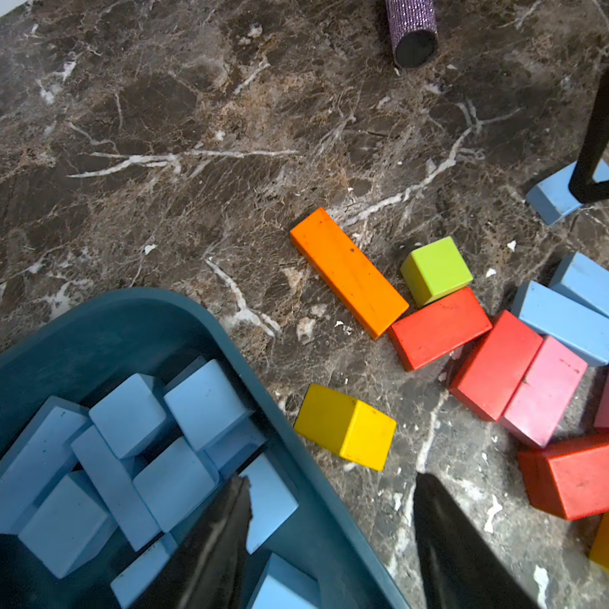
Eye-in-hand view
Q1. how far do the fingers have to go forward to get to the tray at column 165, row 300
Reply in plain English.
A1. Along the tool axis, the tray at column 165, row 300 sits beyond the tool tip by 80 mm.

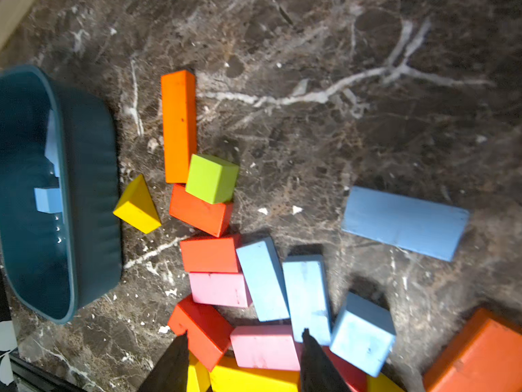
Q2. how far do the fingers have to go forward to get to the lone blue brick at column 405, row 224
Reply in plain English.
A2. Along the tool axis, the lone blue brick at column 405, row 224 sits beyond the tool tip by 58 mm.

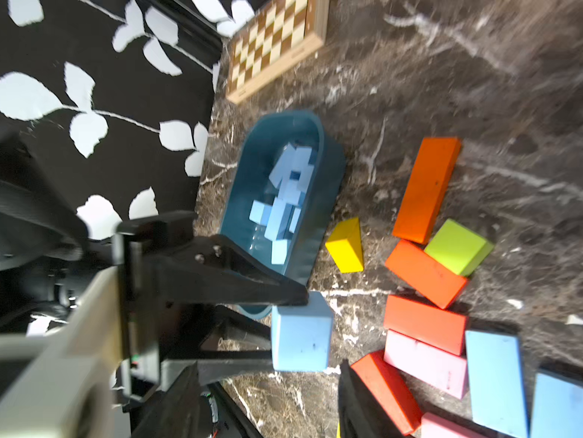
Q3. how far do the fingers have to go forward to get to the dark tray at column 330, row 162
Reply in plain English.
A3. Along the tool axis, the dark tray at column 330, row 162 sits beyond the tool tip by 219 mm.

